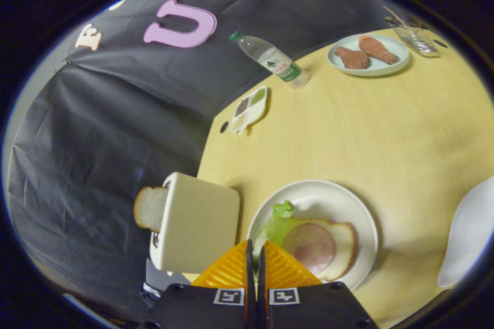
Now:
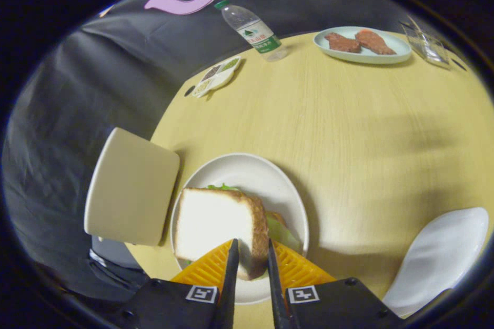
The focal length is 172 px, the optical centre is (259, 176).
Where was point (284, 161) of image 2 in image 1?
[341, 180]
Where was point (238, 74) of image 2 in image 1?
[270, 105]
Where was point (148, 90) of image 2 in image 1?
[179, 129]
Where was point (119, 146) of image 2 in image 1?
[182, 189]
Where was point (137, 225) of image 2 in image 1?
[209, 258]
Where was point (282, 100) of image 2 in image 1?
[323, 126]
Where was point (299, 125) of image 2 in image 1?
[346, 146]
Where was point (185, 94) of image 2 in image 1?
[221, 131]
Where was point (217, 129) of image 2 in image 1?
[269, 160]
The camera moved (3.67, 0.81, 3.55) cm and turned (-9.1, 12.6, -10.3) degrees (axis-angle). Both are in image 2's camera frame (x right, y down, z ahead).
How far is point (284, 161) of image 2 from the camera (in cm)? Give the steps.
In image 1: (341, 180)
Lens distortion: too large to triangulate
Depth: about 21.6 cm
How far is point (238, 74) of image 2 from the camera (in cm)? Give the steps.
In image 1: (270, 105)
Lens distortion: too large to triangulate
Depth: about 37.6 cm
